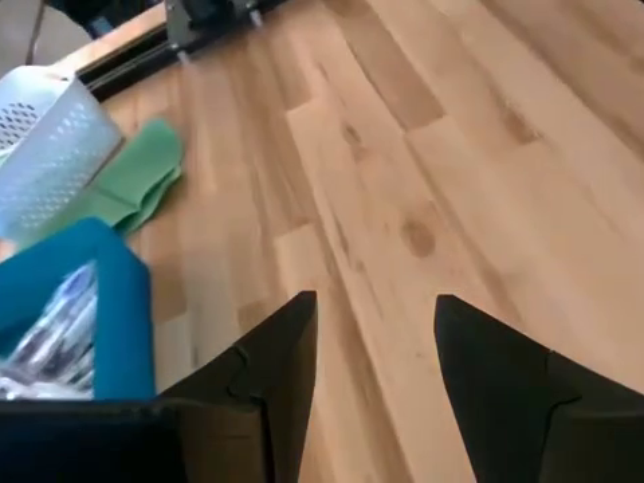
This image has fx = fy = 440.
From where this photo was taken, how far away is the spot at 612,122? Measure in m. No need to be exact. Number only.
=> 0.31
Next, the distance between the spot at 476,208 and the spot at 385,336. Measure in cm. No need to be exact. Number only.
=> 11
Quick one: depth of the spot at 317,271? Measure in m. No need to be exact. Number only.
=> 0.33
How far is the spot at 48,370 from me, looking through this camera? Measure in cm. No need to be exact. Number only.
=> 35
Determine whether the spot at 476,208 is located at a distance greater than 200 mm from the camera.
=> yes
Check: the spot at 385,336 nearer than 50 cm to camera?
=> yes
